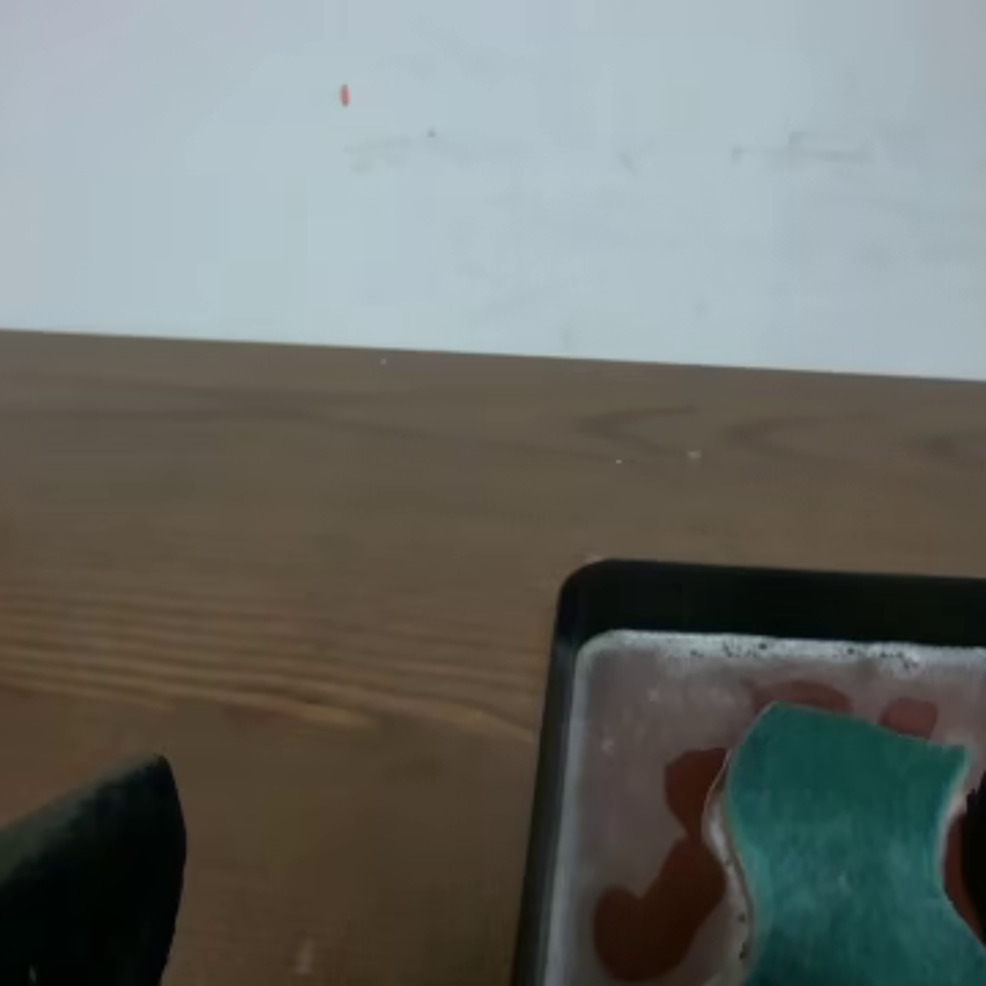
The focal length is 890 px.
how far r the fingers from the green sponge
a) 69.5 centimetres
b) 18.9 centimetres
c) 36.2 centimetres
d) 133.4 centimetres
b
